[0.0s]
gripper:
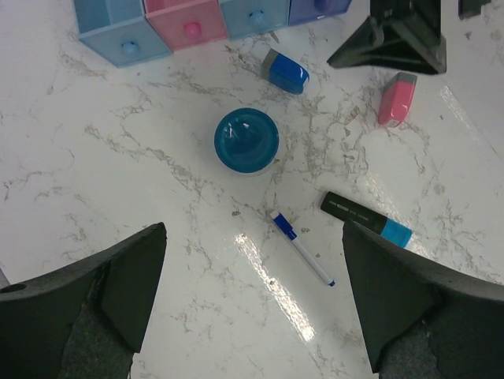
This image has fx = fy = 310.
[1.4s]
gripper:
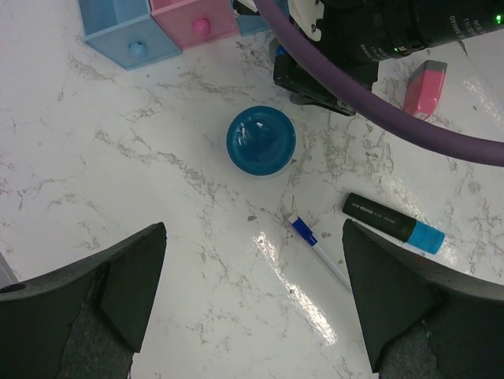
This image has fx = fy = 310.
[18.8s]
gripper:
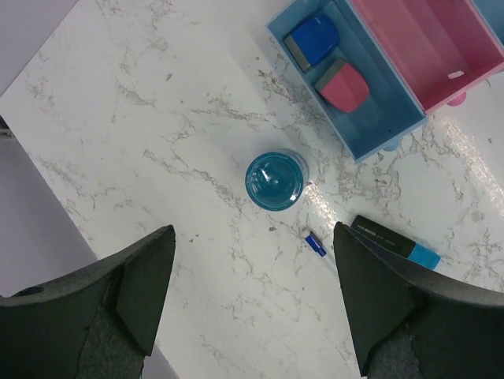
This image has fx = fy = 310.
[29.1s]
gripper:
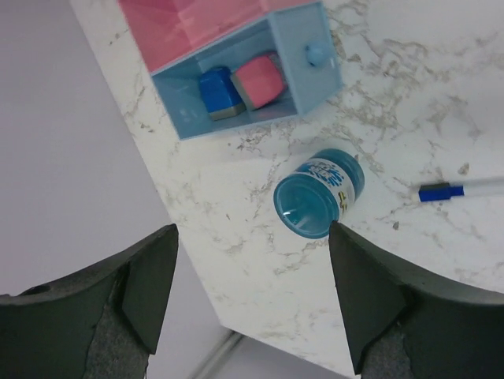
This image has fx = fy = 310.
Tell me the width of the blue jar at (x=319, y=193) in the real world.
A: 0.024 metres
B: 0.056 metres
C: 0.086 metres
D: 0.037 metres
B
